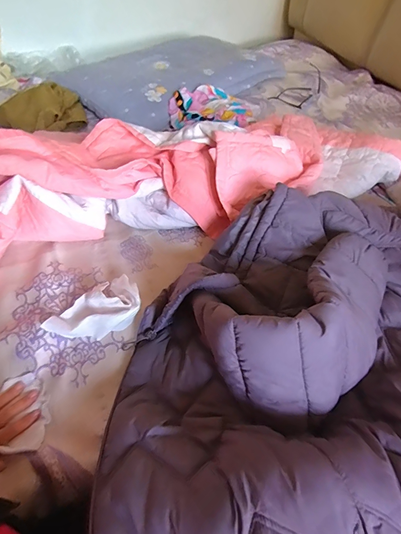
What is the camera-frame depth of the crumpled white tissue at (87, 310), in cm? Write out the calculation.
Opposite edges: (44, 330), (126, 275)
Real span parallel to the image plane ~ 16.4 cm
Span in pixels = sqrt((126 - 44)**2 + (330 - 275)**2) = 99 px
Focal length ~ 320 px
Depth = focal length * real span / span in pixels = 320 * 16.4 / 99 = 53.0 cm
